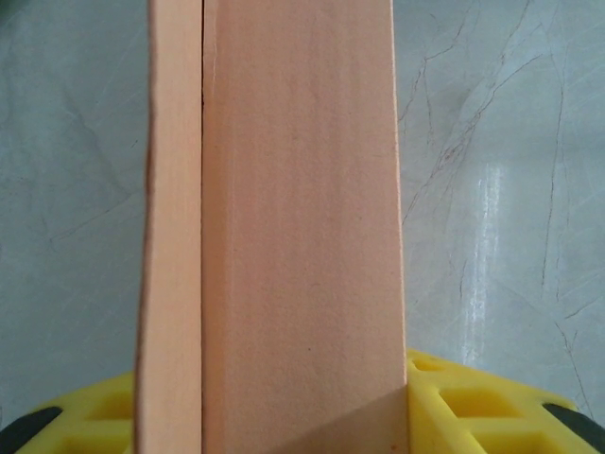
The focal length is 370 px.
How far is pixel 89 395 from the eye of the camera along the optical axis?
0.067 m

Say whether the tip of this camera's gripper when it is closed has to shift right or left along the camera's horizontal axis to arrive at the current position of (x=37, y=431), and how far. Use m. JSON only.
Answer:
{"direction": "left", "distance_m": 0.041}

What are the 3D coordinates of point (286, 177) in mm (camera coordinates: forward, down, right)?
(73, -10, -2)

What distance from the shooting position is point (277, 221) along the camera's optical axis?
0.235 ft

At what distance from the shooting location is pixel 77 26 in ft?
0.605

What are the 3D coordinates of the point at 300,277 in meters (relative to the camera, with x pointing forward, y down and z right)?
(0.070, 0.009, 0.001)

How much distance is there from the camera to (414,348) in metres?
0.169

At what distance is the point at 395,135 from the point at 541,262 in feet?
0.462

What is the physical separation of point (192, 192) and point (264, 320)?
0.088 feet

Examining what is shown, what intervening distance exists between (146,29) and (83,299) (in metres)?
0.135

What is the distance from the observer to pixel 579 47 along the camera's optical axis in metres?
0.184

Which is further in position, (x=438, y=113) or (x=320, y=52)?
(x=438, y=113)

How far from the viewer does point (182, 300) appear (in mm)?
61

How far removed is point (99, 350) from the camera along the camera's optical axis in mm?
168

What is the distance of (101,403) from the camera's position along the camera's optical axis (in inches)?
2.60

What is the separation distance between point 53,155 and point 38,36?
0.204ft

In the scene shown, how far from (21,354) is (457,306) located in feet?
0.660

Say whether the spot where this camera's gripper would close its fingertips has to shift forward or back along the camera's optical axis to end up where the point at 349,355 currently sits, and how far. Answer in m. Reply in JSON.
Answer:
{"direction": "back", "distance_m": 0.024}

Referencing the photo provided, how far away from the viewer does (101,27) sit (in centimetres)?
18.4

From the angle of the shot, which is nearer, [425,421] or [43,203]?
[425,421]

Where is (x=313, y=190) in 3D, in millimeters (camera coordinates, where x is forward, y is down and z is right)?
(73, -7, 3)

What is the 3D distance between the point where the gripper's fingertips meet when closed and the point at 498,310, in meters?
0.121

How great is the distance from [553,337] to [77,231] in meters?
0.227

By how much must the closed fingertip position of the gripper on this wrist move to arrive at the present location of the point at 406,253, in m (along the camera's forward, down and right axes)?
(0.080, -0.024, 0.050)

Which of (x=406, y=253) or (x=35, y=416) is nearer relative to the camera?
(x=35, y=416)
